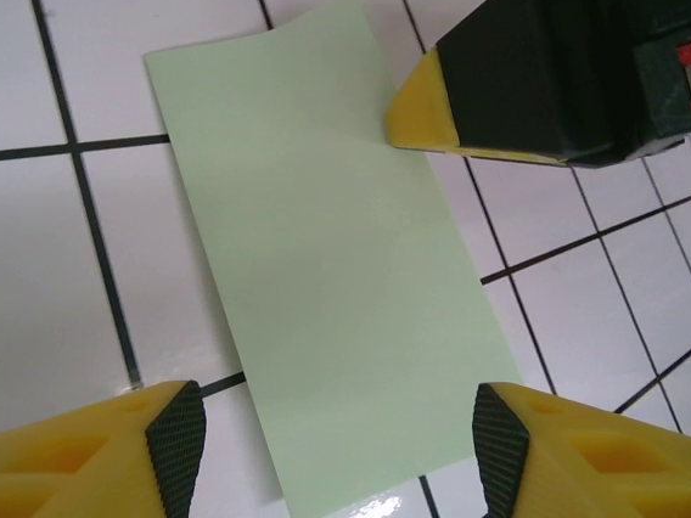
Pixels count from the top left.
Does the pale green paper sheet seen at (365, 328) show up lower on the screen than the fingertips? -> No.
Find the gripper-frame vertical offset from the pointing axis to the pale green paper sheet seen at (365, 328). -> Move the gripper 0.064 metres down.
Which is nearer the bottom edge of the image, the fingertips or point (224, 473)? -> Point (224, 473) is nearer the bottom of the image than the fingertips.
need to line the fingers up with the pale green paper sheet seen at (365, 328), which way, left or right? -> Right, I think.
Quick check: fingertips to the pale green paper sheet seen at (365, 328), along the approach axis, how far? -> Looks like 0.105 metres.
